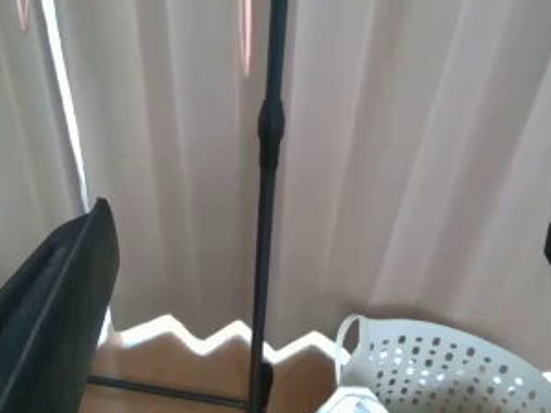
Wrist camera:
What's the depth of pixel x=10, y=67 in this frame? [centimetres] I'd estimate 111.0 cm.
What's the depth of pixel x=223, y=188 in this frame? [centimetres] I'd estimate 123.7 cm.
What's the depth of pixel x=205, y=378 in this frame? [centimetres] I'd estimate 143.7 cm.
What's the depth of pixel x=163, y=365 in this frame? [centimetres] I'd estimate 145.9 cm.
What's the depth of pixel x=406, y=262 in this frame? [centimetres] I'd estimate 126.3 cm.
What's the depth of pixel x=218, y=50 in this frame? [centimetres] I'd estimate 103.8 cm.
